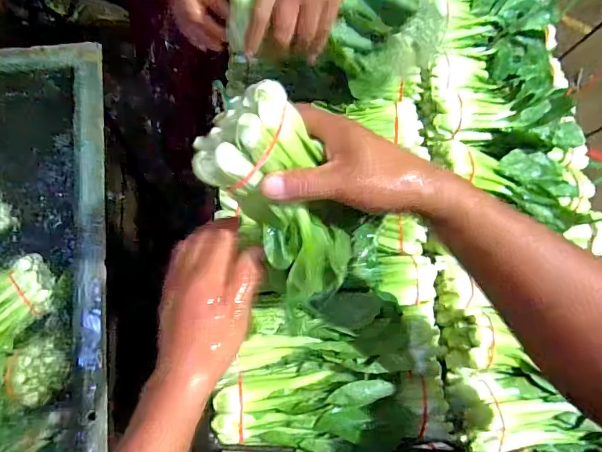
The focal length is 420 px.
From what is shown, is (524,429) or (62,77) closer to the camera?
(524,429)

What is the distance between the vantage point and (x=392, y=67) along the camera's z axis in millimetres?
622

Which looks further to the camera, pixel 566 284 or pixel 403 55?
pixel 403 55

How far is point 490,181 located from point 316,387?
1.172 ft

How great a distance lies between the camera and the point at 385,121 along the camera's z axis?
59.8 centimetres

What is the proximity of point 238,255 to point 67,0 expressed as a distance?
1.625 m

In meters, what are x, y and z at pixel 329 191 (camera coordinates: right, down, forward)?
(0.021, -0.027, 0.328)

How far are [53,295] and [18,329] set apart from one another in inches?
2.38

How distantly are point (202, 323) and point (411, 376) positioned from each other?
0.267 meters

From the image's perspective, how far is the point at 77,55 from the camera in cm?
65.3

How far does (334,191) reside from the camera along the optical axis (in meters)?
0.327

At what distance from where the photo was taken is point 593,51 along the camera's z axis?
64.30 inches

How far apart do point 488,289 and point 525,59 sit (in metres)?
0.453

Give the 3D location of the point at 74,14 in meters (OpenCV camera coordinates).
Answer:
(-0.856, -0.798, 1.531)

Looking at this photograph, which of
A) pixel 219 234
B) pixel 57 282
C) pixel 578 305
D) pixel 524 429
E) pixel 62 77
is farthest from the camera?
pixel 62 77

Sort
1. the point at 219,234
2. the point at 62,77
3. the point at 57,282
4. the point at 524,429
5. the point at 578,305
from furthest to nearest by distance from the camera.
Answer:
the point at 62,77 > the point at 57,282 > the point at 524,429 > the point at 219,234 > the point at 578,305

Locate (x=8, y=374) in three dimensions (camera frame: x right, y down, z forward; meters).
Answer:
(-0.386, 0.196, 0.529)

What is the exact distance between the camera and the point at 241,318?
35.9 centimetres

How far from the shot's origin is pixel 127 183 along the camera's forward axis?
829mm

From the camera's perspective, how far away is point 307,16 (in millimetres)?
445

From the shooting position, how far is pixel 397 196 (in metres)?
0.327

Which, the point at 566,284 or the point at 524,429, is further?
the point at 524,429

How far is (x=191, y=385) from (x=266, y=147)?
0.197 metres
